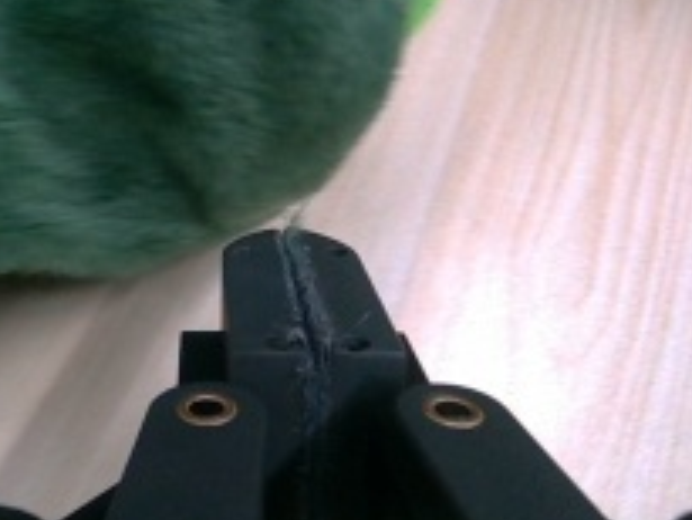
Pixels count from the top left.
distance from the spot at pixel (643, 268) to the spot at pixel (288, 474) (meters) ... 0.127
camera proximity the spot at pixel (558, 433) vs the spot at pixel (359, 420) ... spot at pixel (359, 420)
camera range to the spot at pixel (555, 248) (meters) ... 0.175
